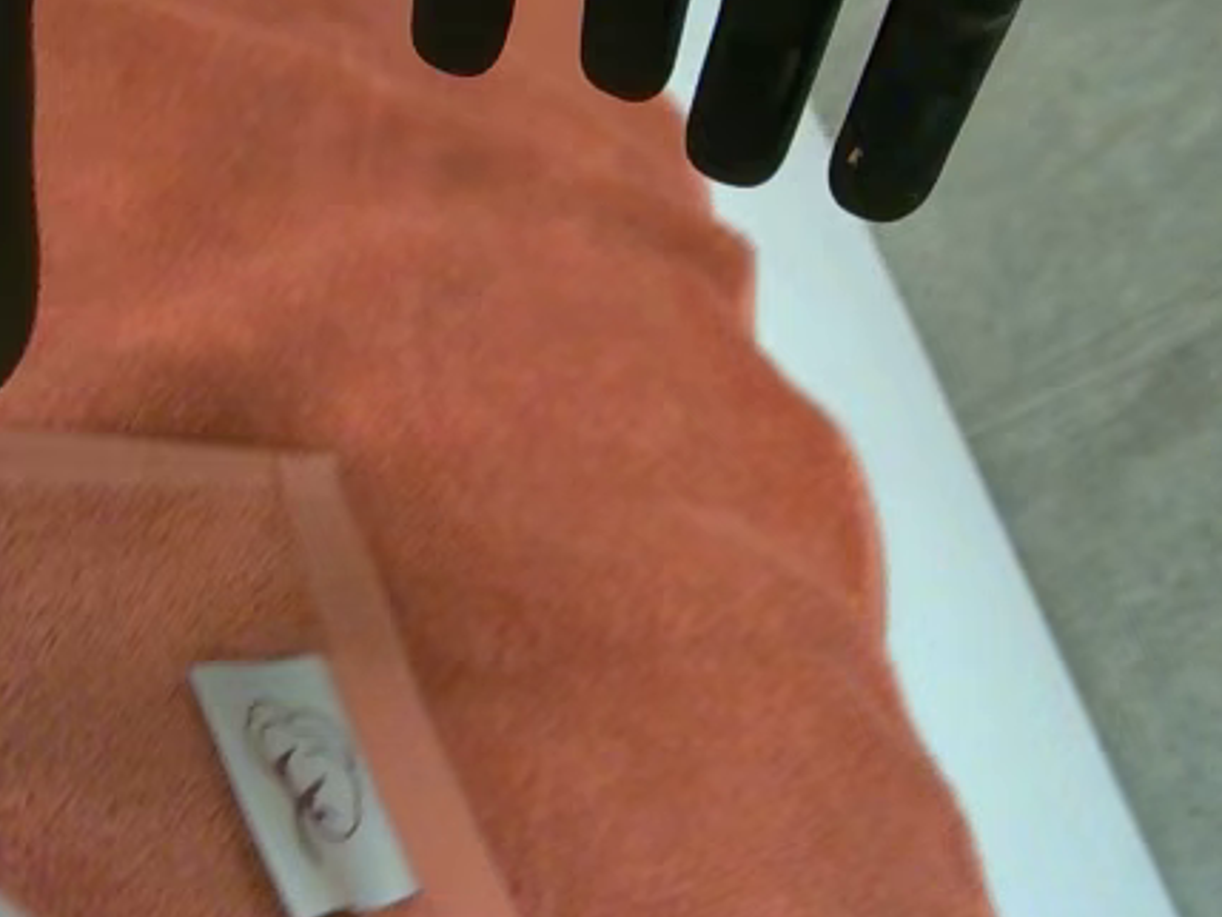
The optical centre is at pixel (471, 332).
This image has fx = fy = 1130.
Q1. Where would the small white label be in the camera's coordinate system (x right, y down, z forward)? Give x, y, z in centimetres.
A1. (-3.6, 9.3, 23.3)

